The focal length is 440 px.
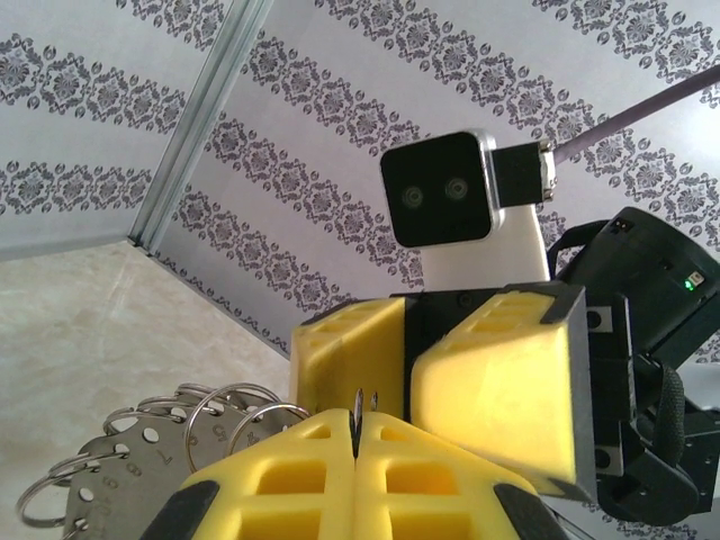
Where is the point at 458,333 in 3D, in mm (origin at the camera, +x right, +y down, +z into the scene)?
(25, 14, 104)

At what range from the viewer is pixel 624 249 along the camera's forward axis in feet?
0.669

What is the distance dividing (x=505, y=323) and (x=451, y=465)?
0.153 feet

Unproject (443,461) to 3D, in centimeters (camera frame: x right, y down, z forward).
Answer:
(1.5, 3.0, 7.1)

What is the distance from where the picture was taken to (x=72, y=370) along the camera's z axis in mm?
423

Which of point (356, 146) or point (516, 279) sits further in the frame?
point (356, 146)

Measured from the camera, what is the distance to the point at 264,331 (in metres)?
0.750

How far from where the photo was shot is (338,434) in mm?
80

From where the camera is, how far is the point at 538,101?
0.584m

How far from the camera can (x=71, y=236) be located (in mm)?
626

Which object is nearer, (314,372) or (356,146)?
(314,372)

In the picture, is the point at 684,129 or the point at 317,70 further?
the point at 317,70

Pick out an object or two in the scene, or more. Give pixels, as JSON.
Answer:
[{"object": "keyring", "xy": [358, 403]}]

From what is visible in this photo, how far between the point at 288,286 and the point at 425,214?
56.6 cm

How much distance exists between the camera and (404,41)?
0.613 m

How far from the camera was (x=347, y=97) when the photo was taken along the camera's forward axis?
647mm

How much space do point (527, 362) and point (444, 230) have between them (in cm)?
9.0

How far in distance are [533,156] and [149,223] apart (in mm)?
712
